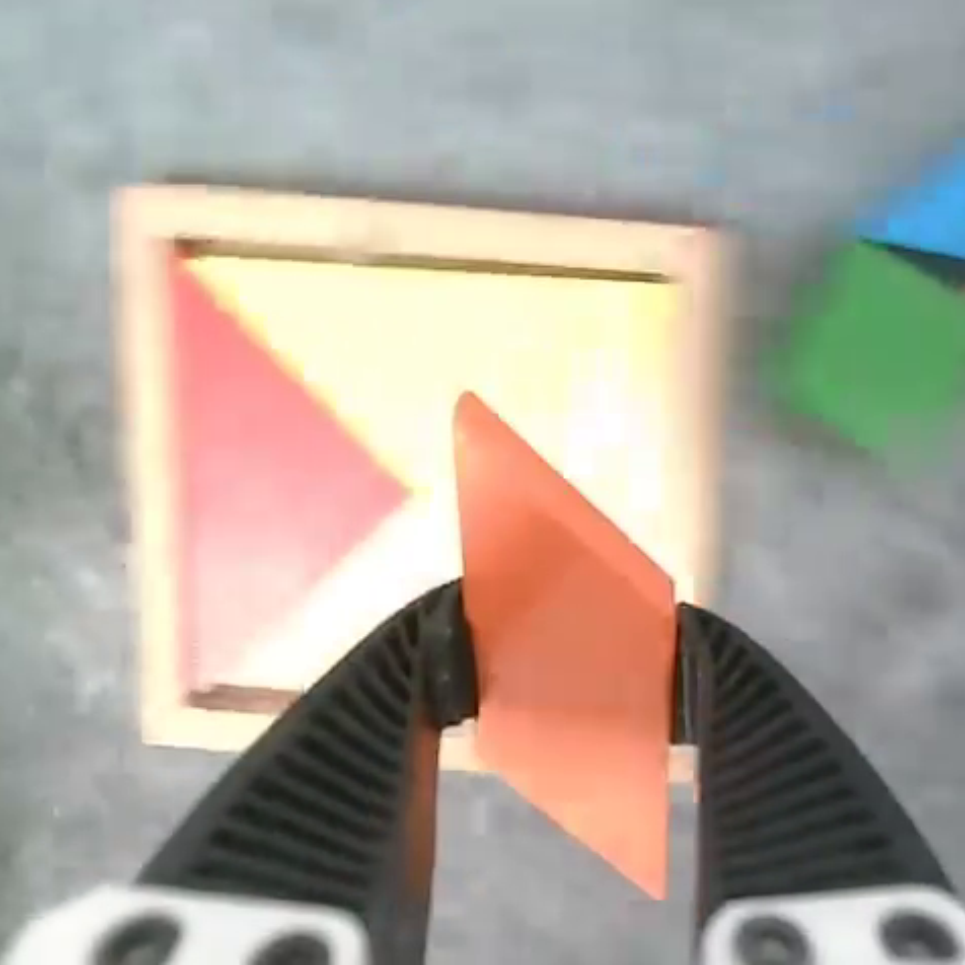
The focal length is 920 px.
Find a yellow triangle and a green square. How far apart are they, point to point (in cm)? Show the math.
Yellow triangle: at (566, 355), depth ≈ 19.3 cm
Green square: at (891, 351), depth ≈ 18.6 cm
Offset across the image ≈ 6.6 cm
Depth offset = 19.3 − 18.6 = 0.7 cm
Total distance = √(offset across the image² + depth offset²) = √(6.6² + 0.7²) = 6.6 cm
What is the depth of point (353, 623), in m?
0.209
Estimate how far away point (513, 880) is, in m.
0.222
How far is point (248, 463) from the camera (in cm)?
19.8
